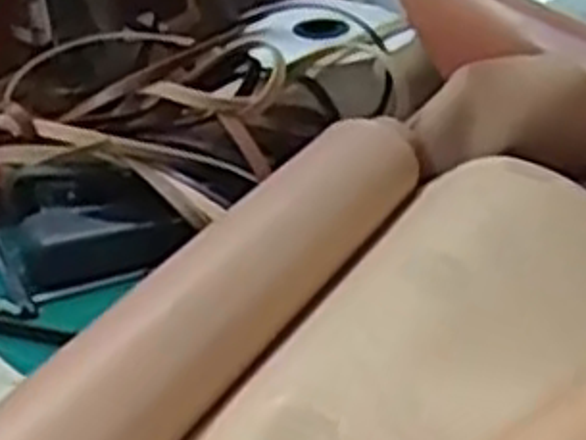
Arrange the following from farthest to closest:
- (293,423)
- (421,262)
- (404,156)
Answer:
1. (404,156)
2. (421,262)
3. (293,423)

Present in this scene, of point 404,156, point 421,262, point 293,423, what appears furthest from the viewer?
point 404,156

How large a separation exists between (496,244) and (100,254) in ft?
0.60

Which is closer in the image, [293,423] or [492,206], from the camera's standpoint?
[293,423]

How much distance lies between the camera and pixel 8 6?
707 millimetres

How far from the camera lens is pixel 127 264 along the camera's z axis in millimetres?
547

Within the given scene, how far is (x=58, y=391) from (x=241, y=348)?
0.07 meters

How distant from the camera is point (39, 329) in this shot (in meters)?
0.53

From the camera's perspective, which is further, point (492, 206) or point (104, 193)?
point (104, 193)

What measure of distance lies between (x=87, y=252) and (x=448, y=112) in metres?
0.18

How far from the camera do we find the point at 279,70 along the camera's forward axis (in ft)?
1.96

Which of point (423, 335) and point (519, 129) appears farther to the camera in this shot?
point (519, 129)

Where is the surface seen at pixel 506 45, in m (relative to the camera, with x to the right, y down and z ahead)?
(0.111, -0.091, 0.612)

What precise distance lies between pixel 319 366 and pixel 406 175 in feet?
0.50

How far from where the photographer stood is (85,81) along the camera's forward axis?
0.72 m

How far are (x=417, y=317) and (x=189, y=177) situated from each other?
0.17m

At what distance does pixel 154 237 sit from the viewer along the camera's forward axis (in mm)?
547

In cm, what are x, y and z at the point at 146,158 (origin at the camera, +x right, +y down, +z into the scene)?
(-6.9, -2.9, 57.0)

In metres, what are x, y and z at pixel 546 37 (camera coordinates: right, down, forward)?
(0.129, -0.093, 0.596)

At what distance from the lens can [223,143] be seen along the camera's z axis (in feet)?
1.89

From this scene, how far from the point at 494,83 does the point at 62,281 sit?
0.724 feet

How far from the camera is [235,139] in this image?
576mm

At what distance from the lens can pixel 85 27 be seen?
2.338ft
